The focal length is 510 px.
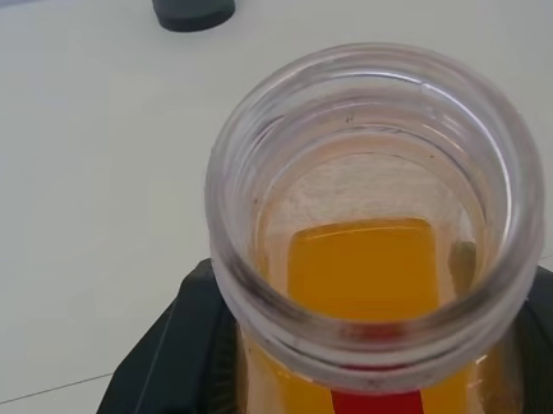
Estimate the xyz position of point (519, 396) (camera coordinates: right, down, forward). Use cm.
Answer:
(3.3, 2.6, 6.6)

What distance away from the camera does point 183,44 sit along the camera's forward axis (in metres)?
0.380

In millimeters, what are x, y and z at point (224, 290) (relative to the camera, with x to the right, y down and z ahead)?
(-7, 11, 70)

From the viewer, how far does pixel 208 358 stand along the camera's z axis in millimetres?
63

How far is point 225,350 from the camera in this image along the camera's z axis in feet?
0.224

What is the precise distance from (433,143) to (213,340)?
0.152ft

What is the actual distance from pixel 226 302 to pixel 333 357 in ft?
0.057

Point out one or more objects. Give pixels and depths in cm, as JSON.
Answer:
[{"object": "orange drink", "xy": [362, 272], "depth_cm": 8.1}]

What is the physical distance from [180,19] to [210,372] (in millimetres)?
366

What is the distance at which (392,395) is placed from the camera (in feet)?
0.214

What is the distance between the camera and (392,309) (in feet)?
0.248

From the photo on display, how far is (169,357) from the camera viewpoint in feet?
0.211

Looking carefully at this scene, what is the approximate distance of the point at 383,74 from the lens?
0.077 meters

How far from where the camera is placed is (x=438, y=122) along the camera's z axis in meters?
0.079

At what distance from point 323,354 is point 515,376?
0.028 meters
